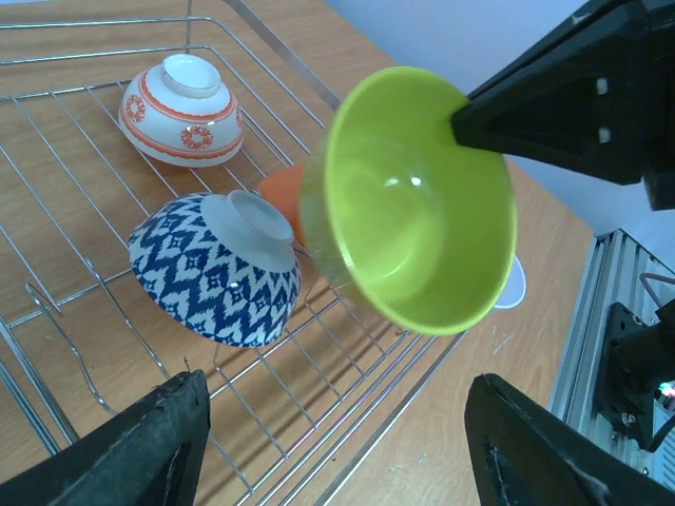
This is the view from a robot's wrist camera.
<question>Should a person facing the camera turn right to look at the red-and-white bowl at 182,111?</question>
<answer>yes</answer>
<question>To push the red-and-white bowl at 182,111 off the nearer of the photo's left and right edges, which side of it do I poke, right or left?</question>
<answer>right</answer>
